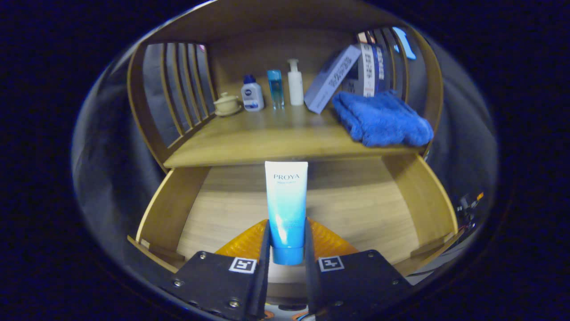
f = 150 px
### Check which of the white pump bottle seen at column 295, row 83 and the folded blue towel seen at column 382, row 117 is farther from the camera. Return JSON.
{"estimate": "white pump bottle"}

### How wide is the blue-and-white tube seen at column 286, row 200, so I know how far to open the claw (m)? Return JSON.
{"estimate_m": 0.033}

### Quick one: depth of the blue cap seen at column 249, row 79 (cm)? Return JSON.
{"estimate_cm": 33.4}

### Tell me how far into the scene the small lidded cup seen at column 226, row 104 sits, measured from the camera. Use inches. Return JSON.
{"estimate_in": 14.8}

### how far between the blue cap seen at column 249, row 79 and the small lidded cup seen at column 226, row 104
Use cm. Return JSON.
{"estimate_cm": 11.1}

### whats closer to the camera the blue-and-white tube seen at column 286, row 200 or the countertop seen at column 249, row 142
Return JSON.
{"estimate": "blue-and-white tube"}

